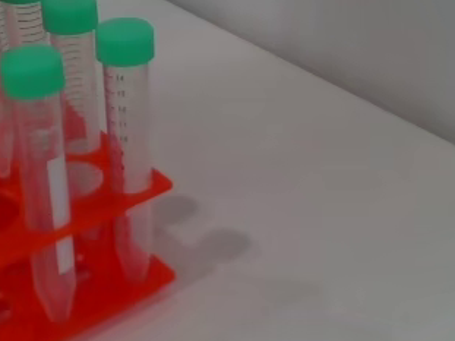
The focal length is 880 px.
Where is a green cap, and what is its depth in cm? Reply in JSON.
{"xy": [123, 40], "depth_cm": 29.8}
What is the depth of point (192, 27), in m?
0.628
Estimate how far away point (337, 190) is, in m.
0.456
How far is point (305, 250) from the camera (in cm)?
41.4
